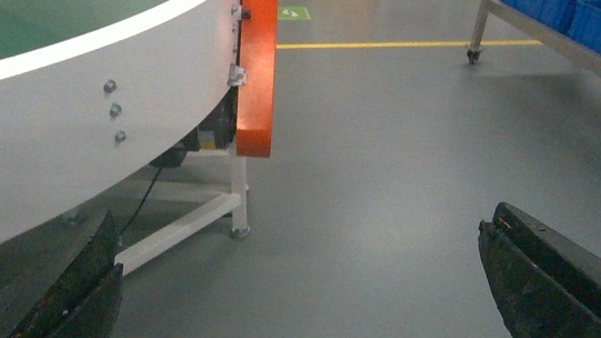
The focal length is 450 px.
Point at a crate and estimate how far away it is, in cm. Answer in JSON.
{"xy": [590, 30], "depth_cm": 179.6}
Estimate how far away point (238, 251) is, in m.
1.400
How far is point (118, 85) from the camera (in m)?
0.678
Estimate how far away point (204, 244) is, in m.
1.427
